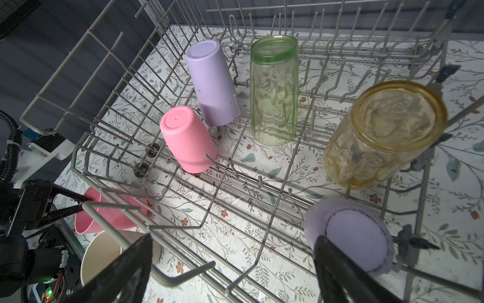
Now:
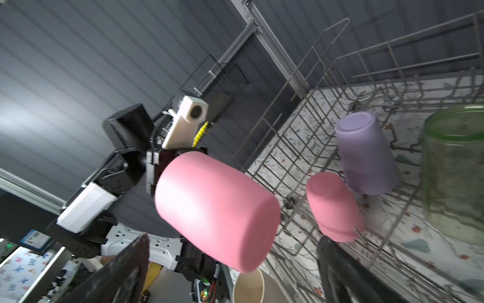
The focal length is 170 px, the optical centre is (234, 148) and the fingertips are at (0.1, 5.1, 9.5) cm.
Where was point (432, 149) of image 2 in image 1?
[255, 71]
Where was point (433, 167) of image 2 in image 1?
[256, 87]
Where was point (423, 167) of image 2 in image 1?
[251, 90]
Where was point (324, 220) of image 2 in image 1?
[182, 155]
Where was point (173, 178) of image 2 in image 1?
out of view
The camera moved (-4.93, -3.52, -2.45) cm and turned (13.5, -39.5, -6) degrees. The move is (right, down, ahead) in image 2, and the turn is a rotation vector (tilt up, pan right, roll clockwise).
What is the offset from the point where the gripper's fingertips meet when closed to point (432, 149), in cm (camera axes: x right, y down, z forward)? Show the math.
Match in image 1: (255, 71)
Lens distortion: small, but non-square pixels can throw off triangulation
Estimated depth ≈ 18.9 cm
Right of the camera ≈ 22.2 cm
Down from the camera ≈ 0.1 cm
From the fingertips = (right, down, depth) − fingertips = (22.2, 0.1, 18.9) − (0.1, 5.1, 9.5) = (22.1, -5.0, 9.4) cm
Between the fingers? no
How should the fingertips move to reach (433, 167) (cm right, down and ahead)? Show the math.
Match in image 1: (256, 87)
Lens distortion: small, but non-square pixels can throw off triangulation
Estimated depth ≈ 19.1 cm
Right of the camera ≈ 22.5 cm
Down from the camera ≈ 2.0 cm
From the fingertips = (right, down, depth) − fingertips = (22.5, 2.0, 19.1) − (0.1, 5.1, 9.5) = (22.4, -3.1, 9.6) cm
Between the fingers? no
